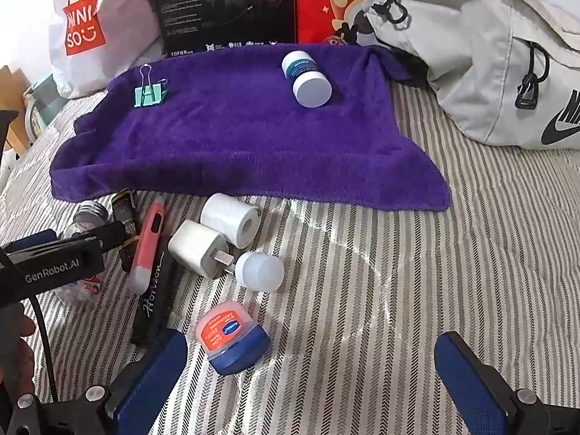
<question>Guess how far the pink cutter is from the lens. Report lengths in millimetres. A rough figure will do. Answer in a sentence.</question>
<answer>Measured from the camera, the pink cutter is 177mm away.</answer>
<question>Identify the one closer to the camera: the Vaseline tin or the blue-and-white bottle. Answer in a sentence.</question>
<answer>Between the Vaseline tin and the blue-and-white bottle, the one more in the foreground is the Vaseline tin.</answer>
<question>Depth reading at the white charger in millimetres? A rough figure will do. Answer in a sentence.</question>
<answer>The estimated depth of the white charger from the camera is 166mm.</answer>
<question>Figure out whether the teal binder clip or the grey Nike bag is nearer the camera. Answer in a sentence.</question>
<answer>Of the grey Nike bag and the teal binder clip, the one in front from the camera's view is the grey Nike bag.</answer>
